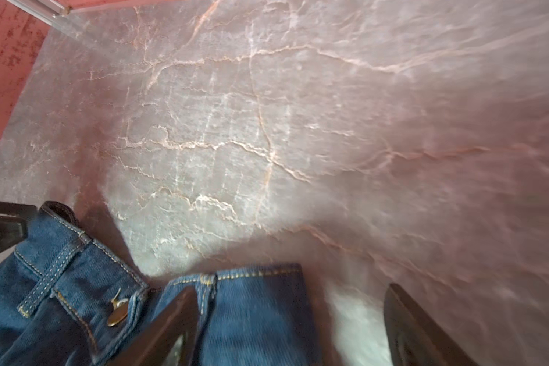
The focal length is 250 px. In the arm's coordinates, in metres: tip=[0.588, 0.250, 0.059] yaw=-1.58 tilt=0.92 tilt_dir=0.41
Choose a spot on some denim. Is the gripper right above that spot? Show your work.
Denim: at (42, 339)
Going straight down, the gripper lands at: (320, 288)
Error right in the image ≈ -0.175 m
Error up in the image ≈ -0.033 m
Image right, in the arm's axes = (cos(yaw), sin(yaw)) = (cos(-1.58), sin(-1.58)) = (-0.009, -1.000)
Image up, in the arm's axes = (-sin(yaw), cos(yaw)) = (1.000, -0.009)
Move = error right * image right + error up * image up = -0.175 * (-0.009, -1.000) + (-0.033) * (1.000, -0.009) = (-0.031, 0.175) m
New position = tip + move = (0.588, 0.250) + (-0.031, 0.175) = (0.557, 0.425) m
Length of the move = sqrt((-0.031)^2 + 0.175^2) = 0.178 m
Lined up (within 0.02 m)? 0.178 >= 0.02, so no
